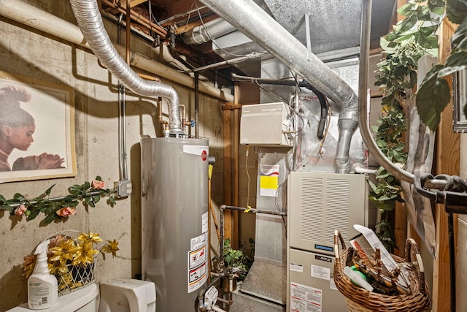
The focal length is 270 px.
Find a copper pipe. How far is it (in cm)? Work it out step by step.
Pixel: (160, 115)
Opposite edges: (158, 98), (165, 131)
Apparent size = √((165 - 158)² + (131 - 98)²) = 34 px
True size ≈ 23.8 cm
Distance from the camera = focal length × true size / apparent size = 270 × 23.8 / 34 = 189.0 cm
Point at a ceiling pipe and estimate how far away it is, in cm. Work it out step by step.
Pixel: (208, 31)
Opposite edges: (182, 39), (234, 26)
Apparent size = √((234 - 182)² + (39 - 26)²) = 54 px
True size ≈ 36.1 cm
Distance from the camera = focal length × true size / apparent size = 270 × 36.1 / 54 = 180.5 cm
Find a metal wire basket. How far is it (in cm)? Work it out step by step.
Pixel: (70, 270)
Opposite edges: (60, 231), (79, 288)
Apparent size = √((79 - 60)² + (288 - 231)²) = 60 px
True size ≈ 29.2 cm
Distance from the camera = focal length × true size / apparent size = 270 × 29.2 / 60 = 131.4 cm
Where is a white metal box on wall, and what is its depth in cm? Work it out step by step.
Pixel: (265, 125)
Opposite edges: (240, 124), (292, 126)
Apparent size = √((292 - 240)² + (126 - 124)²) = 52 px
True size ≈ 35.6 cm
Distance from the camera = focal length × true size / apparent size = 270 × 35.6 / 52 = 184.8 cm
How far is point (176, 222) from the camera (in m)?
1.553
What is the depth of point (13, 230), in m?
1.243
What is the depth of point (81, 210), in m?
1.463
